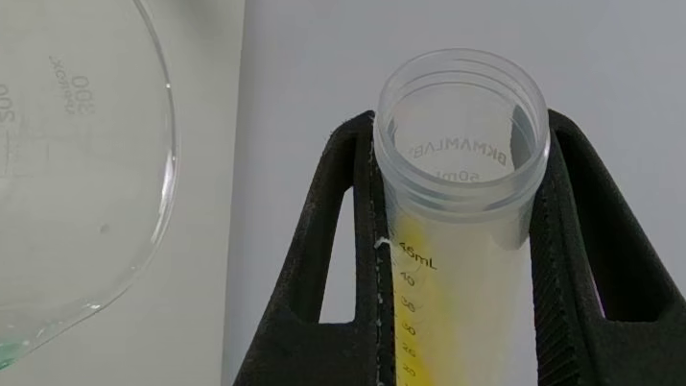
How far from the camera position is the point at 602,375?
0.072m

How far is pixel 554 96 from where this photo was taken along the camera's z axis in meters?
0.385

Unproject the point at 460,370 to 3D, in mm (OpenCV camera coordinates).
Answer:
(26, 38, 137)

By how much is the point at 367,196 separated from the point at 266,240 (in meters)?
0.322

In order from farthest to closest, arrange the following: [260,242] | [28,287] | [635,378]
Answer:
[260,242] > [28,287] > [635,378]

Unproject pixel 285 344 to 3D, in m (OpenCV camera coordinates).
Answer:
(-0.007, 0.019, 0.082)

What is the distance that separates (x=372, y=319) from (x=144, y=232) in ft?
0.275

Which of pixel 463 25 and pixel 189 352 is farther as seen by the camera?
pixel 463 25

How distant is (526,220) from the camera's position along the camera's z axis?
110 mm

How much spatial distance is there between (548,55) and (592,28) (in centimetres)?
3.3

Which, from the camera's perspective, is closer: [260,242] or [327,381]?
[327,381]

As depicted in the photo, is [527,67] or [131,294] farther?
[527,67]

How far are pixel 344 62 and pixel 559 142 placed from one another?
335mm

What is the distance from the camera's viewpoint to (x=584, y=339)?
7.9 cm

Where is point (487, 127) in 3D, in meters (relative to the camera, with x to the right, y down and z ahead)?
(0.028, -0.013, 0.119)

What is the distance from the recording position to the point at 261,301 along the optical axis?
16.42 inches

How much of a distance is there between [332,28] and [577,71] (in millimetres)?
172

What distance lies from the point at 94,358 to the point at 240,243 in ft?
0.499

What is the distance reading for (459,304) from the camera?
0.122 metres

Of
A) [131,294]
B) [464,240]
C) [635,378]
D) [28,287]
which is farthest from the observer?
[131,294]

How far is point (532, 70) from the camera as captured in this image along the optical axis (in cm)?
39.3

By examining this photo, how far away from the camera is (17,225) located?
0.213 meters

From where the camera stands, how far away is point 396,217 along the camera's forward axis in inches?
4.41
